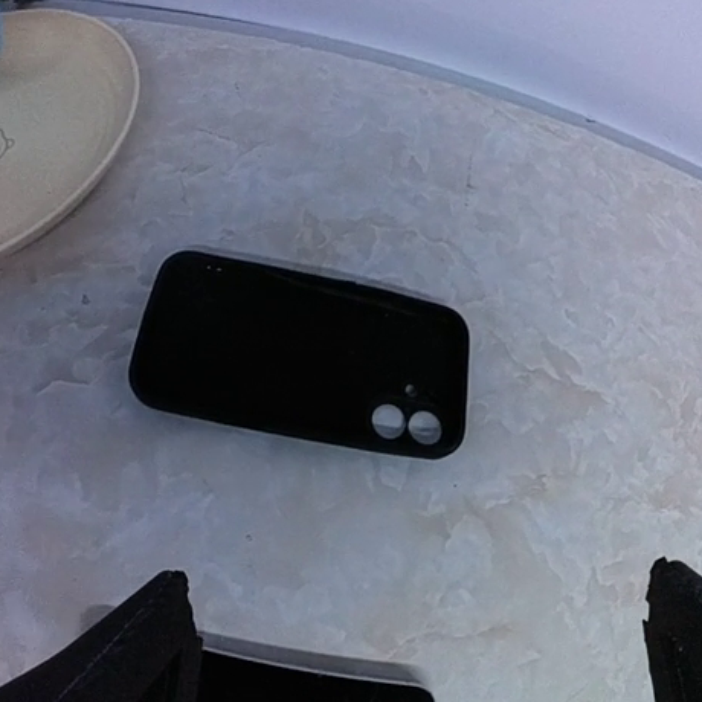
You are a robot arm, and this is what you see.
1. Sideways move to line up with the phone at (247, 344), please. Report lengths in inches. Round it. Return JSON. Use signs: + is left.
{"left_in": 3}
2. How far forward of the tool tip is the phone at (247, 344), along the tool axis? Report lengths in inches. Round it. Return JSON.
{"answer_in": 6}
